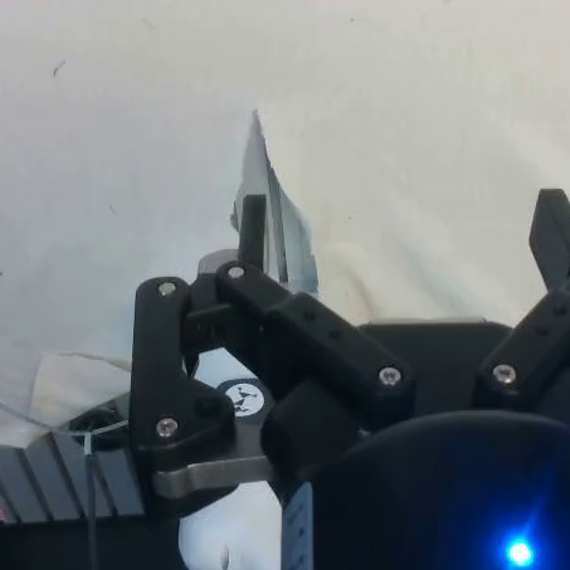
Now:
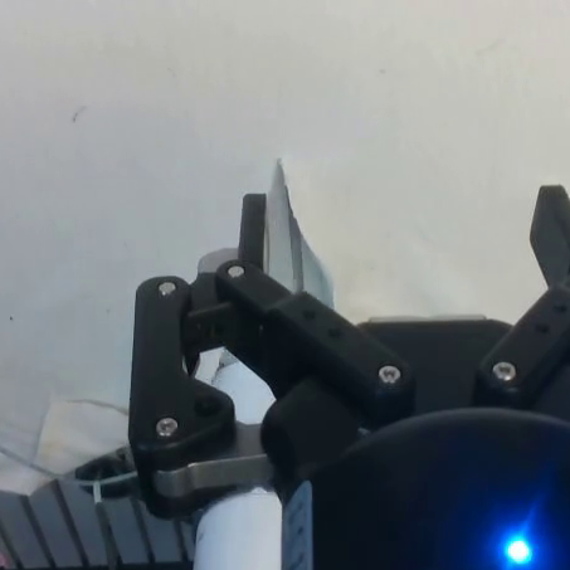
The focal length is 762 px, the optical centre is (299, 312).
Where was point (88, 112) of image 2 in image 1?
[68, 65]
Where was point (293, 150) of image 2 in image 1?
[269, 100]
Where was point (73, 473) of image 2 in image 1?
[67, 425]
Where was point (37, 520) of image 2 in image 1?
[33, 473]
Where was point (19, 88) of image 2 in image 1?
[0, 43]
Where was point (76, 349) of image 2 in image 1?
[65, 303]
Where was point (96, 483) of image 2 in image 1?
[87, 434]
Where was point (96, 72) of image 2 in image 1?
[74, 25]
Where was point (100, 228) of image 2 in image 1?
[83, 181]
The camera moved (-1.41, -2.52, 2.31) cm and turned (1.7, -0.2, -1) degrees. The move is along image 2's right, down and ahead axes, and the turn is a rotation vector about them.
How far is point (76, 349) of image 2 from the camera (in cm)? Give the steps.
In image 1: (65, 303)
Lens distortion: small
Without the rotation = (65, 303) rotated by (-1.7, 0.2, 1) degrees = (68, 322)
Disparity in y = 322 - 349 = -27 px
Pixels from centre = 322 - 312 = 10 px
Depth = (focal length * move down - pixels from centre * move ahead) / disparity = (762 * (-2.52) - 10 * 2.31) / (-27) = (-1920.24 - 23.1) / (-27) = -1943.34 / (-27) = 72.0 cm
